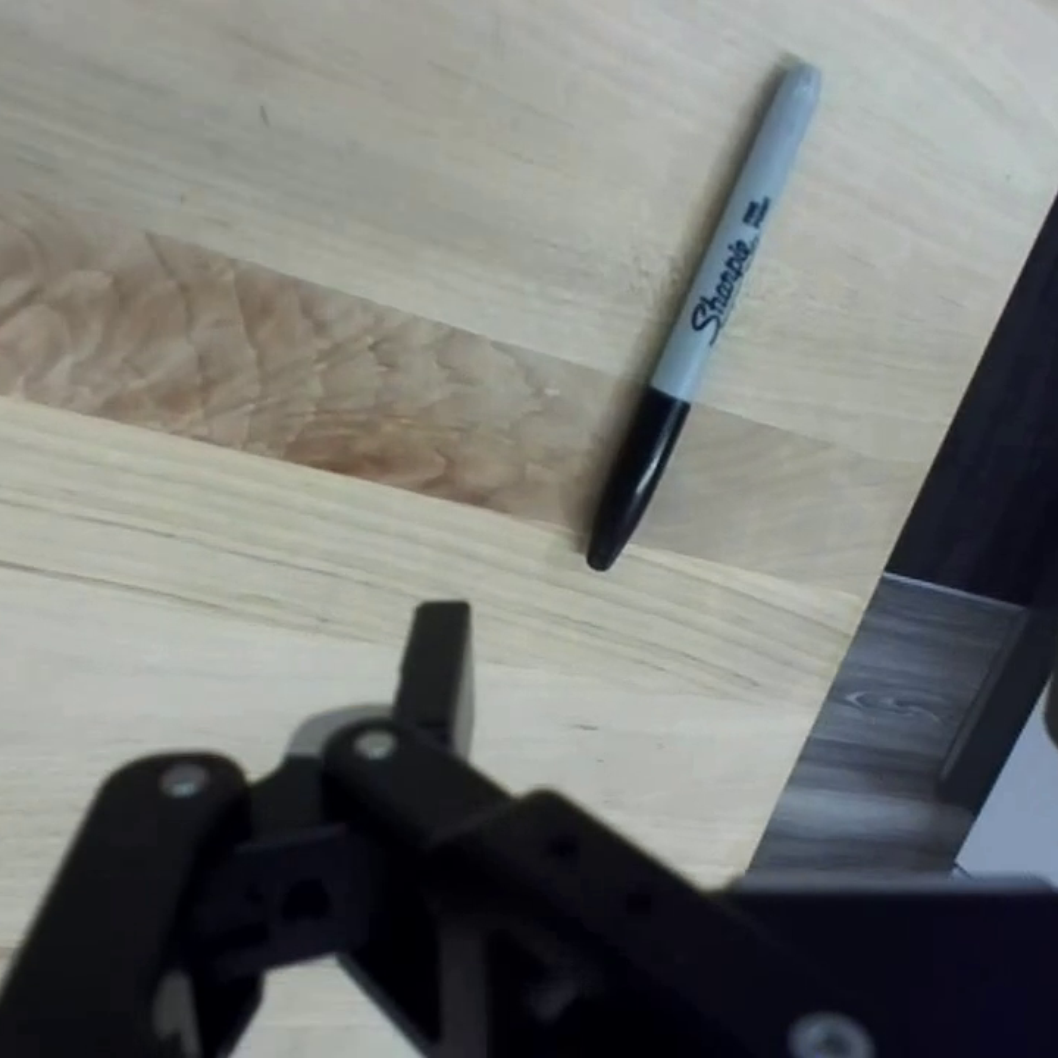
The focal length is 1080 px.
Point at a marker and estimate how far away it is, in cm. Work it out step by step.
Location: (664, 406)
Opposite edges: (594, 567), (809, 66)
Apparent size = √((809 − 594)² + (567 − 66)²) = 545 px
Physical size ≈ 13.6 cm
Depth = focal length × physical size ÷ apparent size = 1080 × 13.6 ÷ 545 = 27.0 cm
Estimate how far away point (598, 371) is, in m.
0.279
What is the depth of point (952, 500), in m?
1.481
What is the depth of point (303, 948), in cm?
11.5
